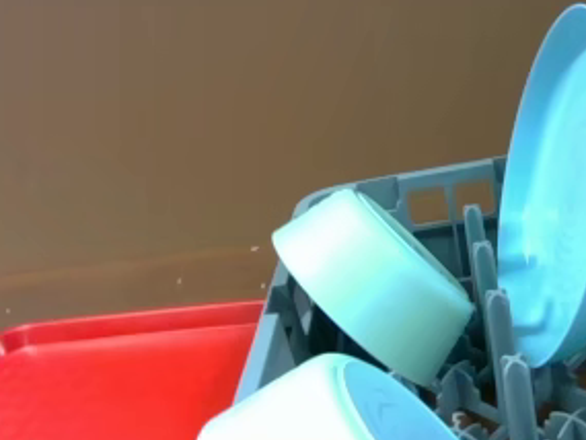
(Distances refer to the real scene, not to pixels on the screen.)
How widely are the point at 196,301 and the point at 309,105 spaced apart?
0.196 m

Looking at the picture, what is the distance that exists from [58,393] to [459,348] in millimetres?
292

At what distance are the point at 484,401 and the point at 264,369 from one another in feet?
0.472

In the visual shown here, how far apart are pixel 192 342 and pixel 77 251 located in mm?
255

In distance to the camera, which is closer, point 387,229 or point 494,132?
point 387,229

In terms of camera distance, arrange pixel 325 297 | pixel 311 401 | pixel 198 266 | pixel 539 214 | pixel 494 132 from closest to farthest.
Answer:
1. pixel 311 401
2. pixel 325 297
3. pixel 539 214
4. pixel 494 132
5. pixel 198 266

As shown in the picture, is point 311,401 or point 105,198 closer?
point 311,401

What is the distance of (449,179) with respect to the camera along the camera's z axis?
452mm

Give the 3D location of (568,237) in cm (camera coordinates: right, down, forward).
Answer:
(15.7, 1.0, 36.3)

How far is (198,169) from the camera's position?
2.123 feet

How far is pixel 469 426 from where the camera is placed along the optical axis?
32.4cm

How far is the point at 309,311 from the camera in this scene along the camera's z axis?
0.352 m

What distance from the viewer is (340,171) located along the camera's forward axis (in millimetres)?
614

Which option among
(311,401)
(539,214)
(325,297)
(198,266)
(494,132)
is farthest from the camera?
(198,266)

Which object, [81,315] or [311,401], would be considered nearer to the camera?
[311,401]

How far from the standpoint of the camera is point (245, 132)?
0.622 metres

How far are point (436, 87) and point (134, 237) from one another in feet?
1.094

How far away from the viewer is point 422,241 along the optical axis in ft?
1.492

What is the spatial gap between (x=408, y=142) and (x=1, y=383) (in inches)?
14.87

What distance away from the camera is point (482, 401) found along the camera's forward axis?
353 mm

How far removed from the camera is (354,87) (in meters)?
0.581

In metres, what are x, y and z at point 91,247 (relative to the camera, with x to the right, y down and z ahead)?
(-0.199, 0.029, 0.710)

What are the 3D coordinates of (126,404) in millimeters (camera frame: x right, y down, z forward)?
(-109, 123, 461)
